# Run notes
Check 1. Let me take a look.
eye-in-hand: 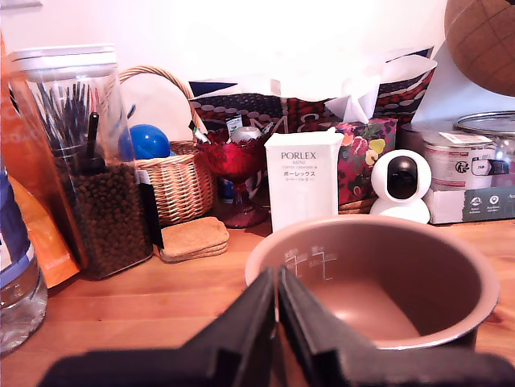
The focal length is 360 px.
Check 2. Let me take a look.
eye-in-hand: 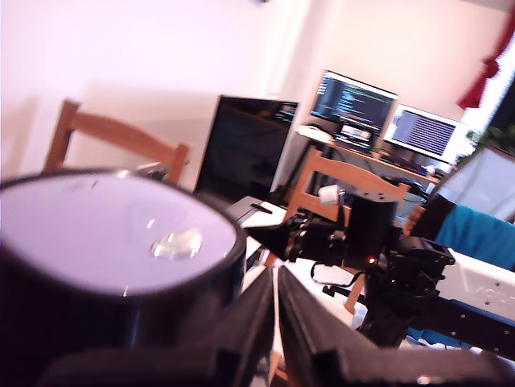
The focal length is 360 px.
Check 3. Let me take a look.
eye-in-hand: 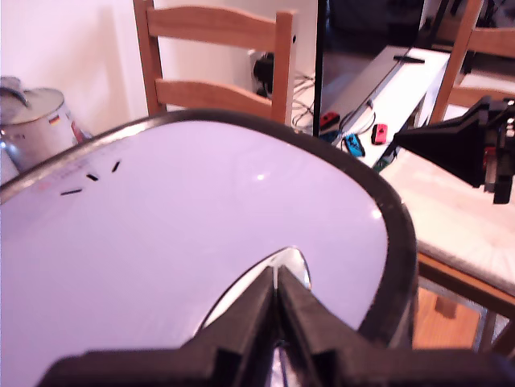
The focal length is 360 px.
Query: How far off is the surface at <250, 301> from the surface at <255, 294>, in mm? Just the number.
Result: 5
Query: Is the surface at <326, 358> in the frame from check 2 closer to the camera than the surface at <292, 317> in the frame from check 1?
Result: Yes.
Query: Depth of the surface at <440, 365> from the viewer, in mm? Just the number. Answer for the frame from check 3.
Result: 53
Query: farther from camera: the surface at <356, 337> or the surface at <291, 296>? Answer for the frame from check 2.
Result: surface at <291, 296>
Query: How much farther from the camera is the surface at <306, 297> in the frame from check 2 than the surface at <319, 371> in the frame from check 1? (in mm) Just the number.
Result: 38
